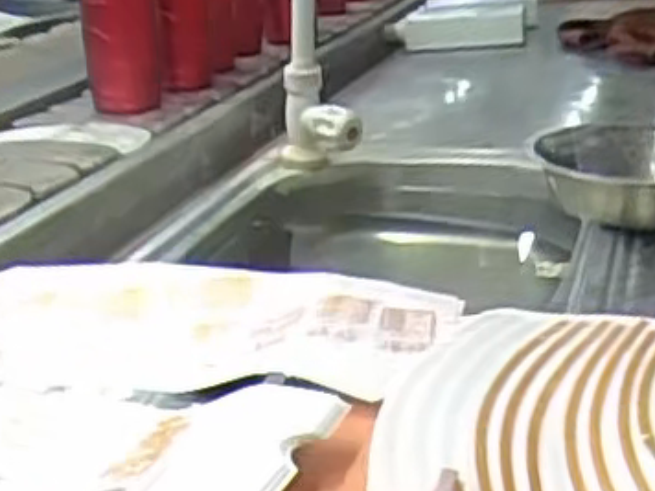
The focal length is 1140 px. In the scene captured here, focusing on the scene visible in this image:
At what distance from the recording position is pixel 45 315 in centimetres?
71.5

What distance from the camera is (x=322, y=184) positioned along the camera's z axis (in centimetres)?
111.7

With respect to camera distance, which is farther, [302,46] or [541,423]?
[302,46]

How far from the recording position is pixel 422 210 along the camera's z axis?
1148 millimetres

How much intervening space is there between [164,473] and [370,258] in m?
0.519

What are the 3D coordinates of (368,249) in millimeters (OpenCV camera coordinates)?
(37, 3, 1028)

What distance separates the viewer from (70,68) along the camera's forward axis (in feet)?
5.681

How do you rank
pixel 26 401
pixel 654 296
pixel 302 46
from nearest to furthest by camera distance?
1. pixel 26 401
2. pixel 654 296
3. pixel 302 46

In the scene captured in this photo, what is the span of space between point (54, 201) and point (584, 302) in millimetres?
454

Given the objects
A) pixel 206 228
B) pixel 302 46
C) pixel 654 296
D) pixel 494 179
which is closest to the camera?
pixel 654 296

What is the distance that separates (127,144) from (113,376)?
0.535 meters

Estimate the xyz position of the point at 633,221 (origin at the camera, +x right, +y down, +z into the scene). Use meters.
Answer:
(0.222, -0.017, 0.840)

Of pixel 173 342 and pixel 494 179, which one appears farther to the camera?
pixel 494 179

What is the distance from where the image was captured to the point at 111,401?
638mm

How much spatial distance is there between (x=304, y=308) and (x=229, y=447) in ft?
0.552

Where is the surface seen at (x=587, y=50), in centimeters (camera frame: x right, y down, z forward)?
(35.4, -26.6, 156.8)

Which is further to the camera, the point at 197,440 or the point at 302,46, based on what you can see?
the point at 302,46

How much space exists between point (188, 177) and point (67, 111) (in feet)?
0.795

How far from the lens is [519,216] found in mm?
1102

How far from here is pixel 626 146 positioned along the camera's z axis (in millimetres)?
936

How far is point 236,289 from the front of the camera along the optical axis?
71.7cm

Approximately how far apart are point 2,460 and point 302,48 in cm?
77.1

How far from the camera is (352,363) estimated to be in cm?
62.9
